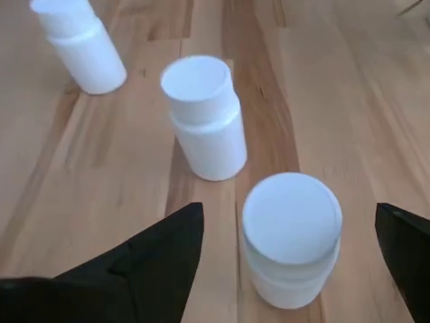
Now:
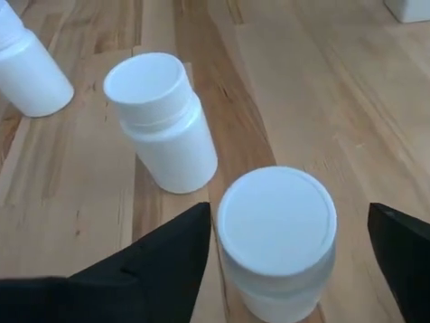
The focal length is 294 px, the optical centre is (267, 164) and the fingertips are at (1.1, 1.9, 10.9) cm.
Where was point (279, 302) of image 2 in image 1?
[285, 287]
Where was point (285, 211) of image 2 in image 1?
[299, 212]
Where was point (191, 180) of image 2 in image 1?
[221, 170]
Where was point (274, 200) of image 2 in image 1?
[291, 201]
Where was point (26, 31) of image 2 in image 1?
[96, 20]
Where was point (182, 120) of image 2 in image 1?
[222, 119]
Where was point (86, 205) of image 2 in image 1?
[129, 179]
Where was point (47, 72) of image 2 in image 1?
[107, 57]
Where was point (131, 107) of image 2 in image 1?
[181, 102]
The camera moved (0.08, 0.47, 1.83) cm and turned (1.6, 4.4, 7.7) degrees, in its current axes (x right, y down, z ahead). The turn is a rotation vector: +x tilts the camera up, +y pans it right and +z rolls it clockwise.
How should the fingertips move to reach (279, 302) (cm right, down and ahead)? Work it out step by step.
Same point in image 1: (285, 287)
Lens distortion: small
Corrected for the turn = (285, 287) rotated by (-1.6, -4.4, -7.7) degrees = (280, 294)
Disparity in y = 294 − 302 = -8 px, too small to triangulate
Depth ≈ 9.1 cm
Right of the camera = (x − centre x) × depth ÷ focal length = (279 − 267) × 9.1 ÷ 294 = 0.4 cm
Down from the camera = (y − centre y) × depth ÷ focal length = (302 − 164) × 9.1 ÷ 294 = 4.3 cm
From the fingertips = (right, down, depth) − fingertips = (0.4, 4.3, 9.1) − (1.1, 1.9, 10.9) = (-0.7, 2.4, -1.8) cm
Between the fingers? maybe
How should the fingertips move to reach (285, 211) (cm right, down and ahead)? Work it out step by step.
Same point in image 1: (299, 212)
Lens distortion: small
Corrected for the turn = (299, 212) rotated by (-1.6, -4.4, -7.7) degrees = (283, 217)
Disparity in y = 217 − 211 = 6 px, too small to triangulate
Depth ≈ 8.7 cm
Right of the camera = (x − centre x) × depth ÷ focal length = (285 − 267) × 8.7 ÷ 294 = 0.5 cm
Down from the camera = (y − centre y) × depth ÷ focal length = (211 − 164) × 8.7 ÷ 294 = 1.4 cm
From the fingertips = (right, down, depth) − fingertips = (0.5, 1.4, 8.7) − (1.1, 1.9, 10.9) = (-0.6, -0.5, -2.2) cm
Between the fingers? maybe
